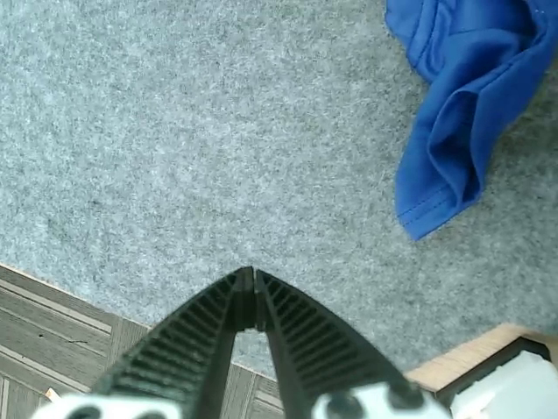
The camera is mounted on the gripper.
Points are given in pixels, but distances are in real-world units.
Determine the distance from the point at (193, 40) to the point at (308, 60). Roughly 73 mm.
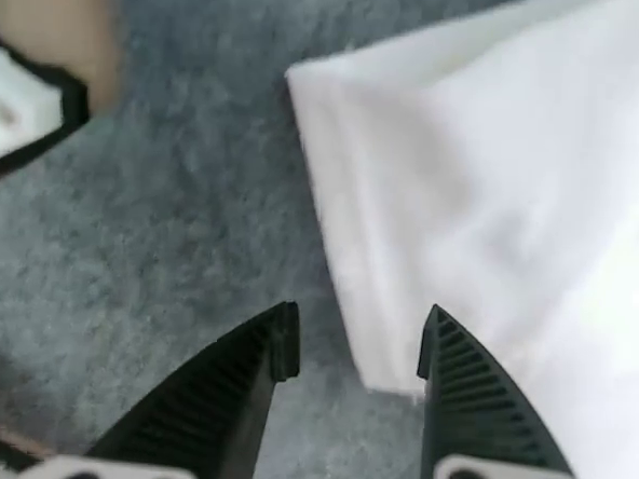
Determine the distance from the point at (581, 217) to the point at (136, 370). Roughly 160 mm.
